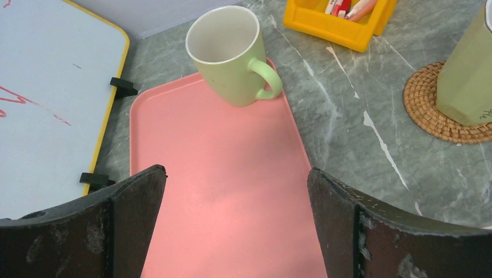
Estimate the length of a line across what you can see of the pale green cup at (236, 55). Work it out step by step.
True size ≈ 7.2 cm
Endpoints: (198, 70), (263, 46)
Size in the image = √((263 - 198)² + (70 - 46)²) = 69 px
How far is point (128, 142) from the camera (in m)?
0.364
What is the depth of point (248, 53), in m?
0.246
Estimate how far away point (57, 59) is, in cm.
33.9
